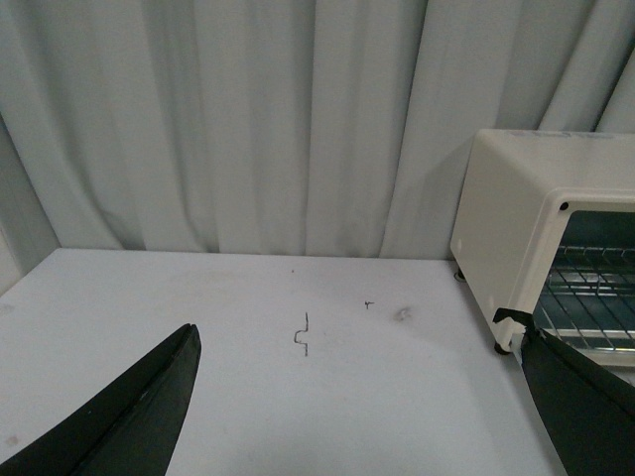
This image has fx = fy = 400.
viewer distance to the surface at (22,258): 21.2 in
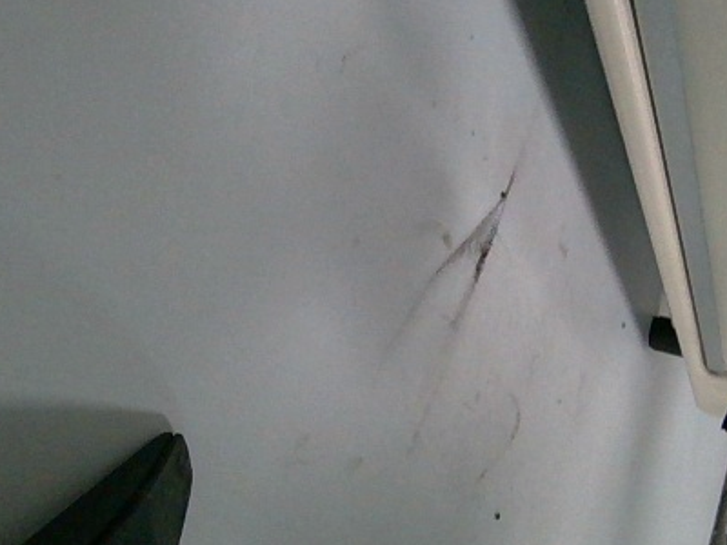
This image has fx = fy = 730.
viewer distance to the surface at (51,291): 3.2 in
